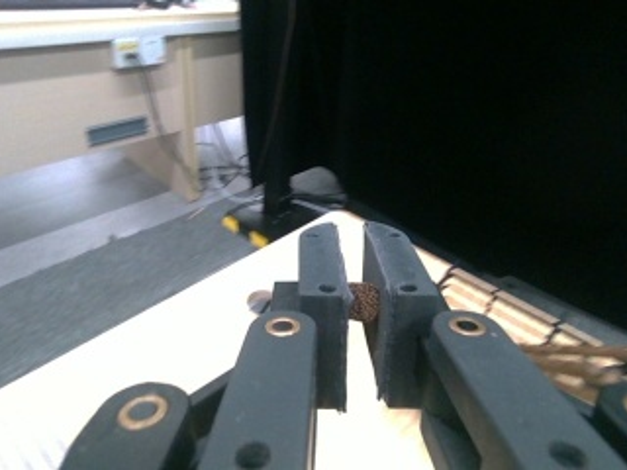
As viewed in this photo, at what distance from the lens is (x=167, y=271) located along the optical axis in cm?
145.1

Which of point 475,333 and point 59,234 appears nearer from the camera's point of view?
point 475,333

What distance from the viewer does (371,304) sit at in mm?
89

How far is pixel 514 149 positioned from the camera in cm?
119.3

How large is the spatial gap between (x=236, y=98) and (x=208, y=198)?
0.446 metres

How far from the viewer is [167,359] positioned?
446mm

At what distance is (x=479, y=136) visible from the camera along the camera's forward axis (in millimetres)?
1254

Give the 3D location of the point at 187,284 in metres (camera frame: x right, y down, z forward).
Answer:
(-0.420, 0.166, 1.406)

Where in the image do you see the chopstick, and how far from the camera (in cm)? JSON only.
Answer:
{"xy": [365, 298], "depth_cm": 9.0}

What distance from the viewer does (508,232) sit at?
4.217ft

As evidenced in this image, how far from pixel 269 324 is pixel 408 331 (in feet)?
0.088

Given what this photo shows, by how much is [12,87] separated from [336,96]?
1.037m

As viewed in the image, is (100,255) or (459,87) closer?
(459,87)

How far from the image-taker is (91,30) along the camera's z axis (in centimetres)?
124.1

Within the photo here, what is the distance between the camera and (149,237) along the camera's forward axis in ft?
5.257

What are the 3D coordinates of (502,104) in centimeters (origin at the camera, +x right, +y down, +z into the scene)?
(52.1, -35.9, 117.6)

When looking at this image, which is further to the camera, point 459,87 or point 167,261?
point 167,261

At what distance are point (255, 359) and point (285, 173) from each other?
1627 millimetres
